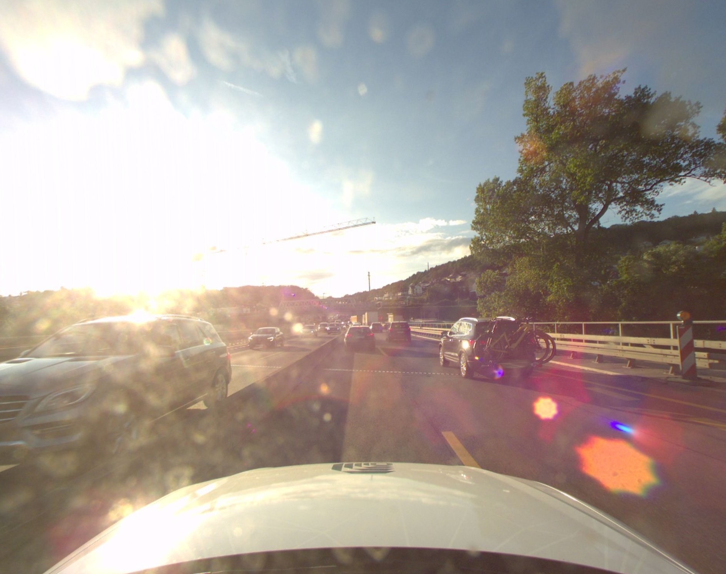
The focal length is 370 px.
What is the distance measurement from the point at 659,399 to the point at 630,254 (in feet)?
228

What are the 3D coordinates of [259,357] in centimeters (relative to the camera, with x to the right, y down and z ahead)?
(-514, 344, 1802)

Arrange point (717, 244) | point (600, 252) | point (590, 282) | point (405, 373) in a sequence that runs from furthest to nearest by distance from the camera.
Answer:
point (717, 244), point (590, 282), point (600, 252), point (405, 373)

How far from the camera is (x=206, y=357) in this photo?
6.48m

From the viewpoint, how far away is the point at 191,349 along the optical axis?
231 inches

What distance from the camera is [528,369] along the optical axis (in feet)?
26.1

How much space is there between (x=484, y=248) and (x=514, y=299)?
6.62 m

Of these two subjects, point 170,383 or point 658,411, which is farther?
point 658,411

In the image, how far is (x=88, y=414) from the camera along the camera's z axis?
4238mm

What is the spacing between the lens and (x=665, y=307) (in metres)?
29.2

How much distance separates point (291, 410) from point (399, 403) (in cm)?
200

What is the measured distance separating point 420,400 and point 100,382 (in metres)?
5.24

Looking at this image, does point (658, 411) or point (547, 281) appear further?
point (547, 281)

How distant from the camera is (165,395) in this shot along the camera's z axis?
198 inches

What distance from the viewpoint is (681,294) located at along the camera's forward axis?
93.6ft

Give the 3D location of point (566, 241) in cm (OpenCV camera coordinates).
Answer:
(1992, -430, 3755)

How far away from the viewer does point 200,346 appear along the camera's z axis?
596 cm

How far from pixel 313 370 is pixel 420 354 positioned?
21.4ft

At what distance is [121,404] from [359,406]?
3789 millimetres

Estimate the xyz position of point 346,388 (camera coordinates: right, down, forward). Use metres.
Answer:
(-0.42, 2.40, 8.69)

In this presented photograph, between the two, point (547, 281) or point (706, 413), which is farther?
point (547, 281)

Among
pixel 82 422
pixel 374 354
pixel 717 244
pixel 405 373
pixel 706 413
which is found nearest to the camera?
pixel 82 422

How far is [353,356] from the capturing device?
17.2 meters
